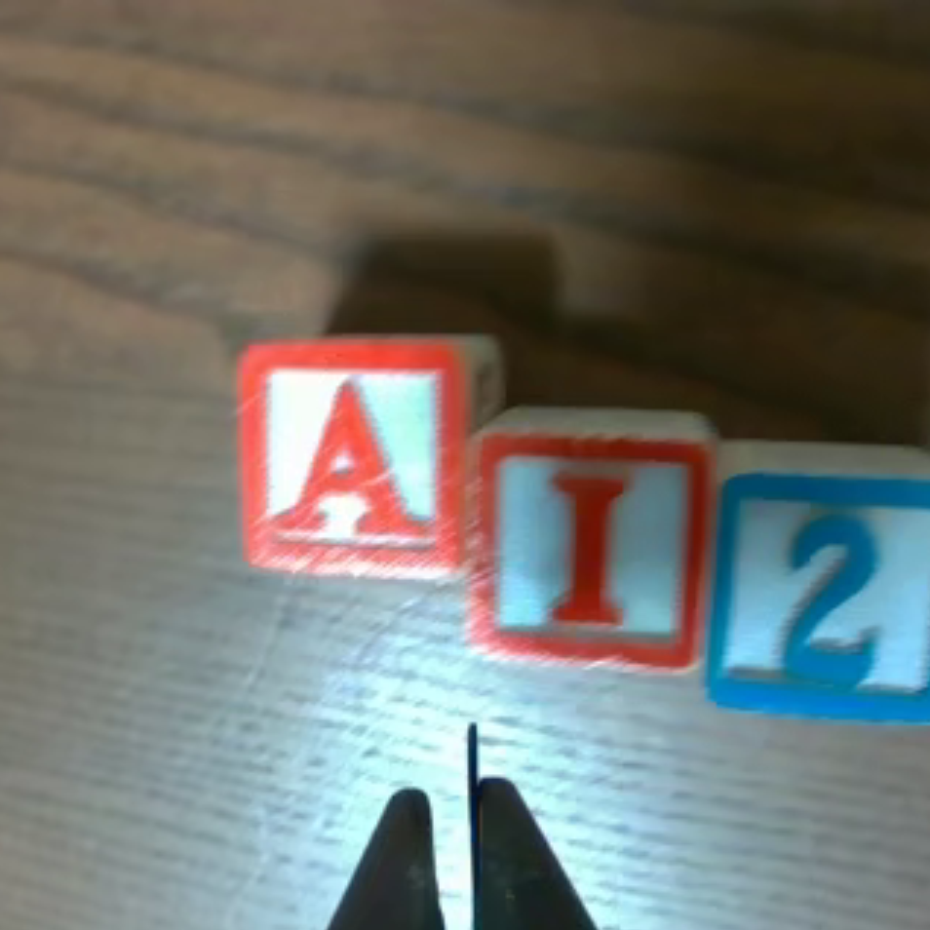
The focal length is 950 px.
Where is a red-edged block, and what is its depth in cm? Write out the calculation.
Location: (595, 478)
Opposite edges: (475, 529), (705, 544)
Span in the image = sqrt((705 - 475)**2 + (544 - 529)**2) = 230 px
Physical span ~ 2.8 cm
Distance from the camera = focal length * physical span / span in the image = 950 * 2.8 / 230 = 11.6 cm
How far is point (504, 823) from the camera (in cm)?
8.3
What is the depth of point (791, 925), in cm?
15.2
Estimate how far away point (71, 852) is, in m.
0.180
